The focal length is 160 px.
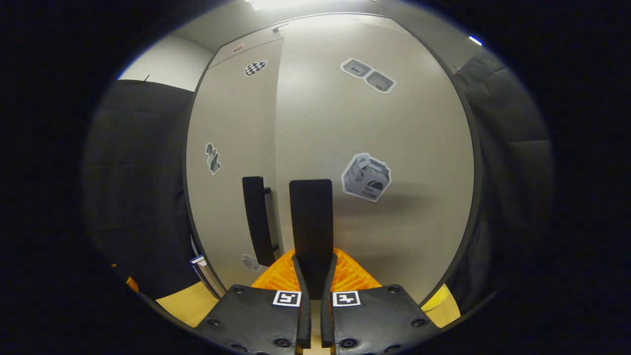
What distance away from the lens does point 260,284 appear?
75 mm

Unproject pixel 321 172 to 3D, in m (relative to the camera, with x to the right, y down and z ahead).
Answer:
(0.005, -0.010, 0.155)

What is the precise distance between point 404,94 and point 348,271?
0.622 feet

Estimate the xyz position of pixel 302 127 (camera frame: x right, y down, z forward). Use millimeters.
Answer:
(-14, -62, 153)

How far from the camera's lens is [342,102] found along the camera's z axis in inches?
5.48

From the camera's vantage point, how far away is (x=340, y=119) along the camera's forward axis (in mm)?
142

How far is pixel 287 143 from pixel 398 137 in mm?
112

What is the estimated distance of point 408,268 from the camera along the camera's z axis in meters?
0.144

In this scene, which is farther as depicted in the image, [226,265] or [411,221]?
[226,265]

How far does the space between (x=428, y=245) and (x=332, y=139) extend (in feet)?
0.571

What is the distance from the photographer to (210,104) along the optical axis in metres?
0.224

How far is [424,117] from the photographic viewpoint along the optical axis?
0.122m

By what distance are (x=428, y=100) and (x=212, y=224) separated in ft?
1.299

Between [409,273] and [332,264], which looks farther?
[409,273]

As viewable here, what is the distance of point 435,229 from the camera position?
13.2cm

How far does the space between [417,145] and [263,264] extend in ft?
0.803

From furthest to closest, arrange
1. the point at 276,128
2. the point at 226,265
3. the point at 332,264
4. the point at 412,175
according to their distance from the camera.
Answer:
1. the point at 226,265
2. the point at 276,128
3. the point at 412,175
4. the point at 332,264

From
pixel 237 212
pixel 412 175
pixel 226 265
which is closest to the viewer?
pixel 412 175

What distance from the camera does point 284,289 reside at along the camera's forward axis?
73 millimetres

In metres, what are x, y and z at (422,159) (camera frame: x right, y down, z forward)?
(0.103, -0.023, 0.129)

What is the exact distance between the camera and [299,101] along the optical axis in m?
0.150

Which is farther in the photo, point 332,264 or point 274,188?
point 274,188

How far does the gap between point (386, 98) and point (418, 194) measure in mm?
113
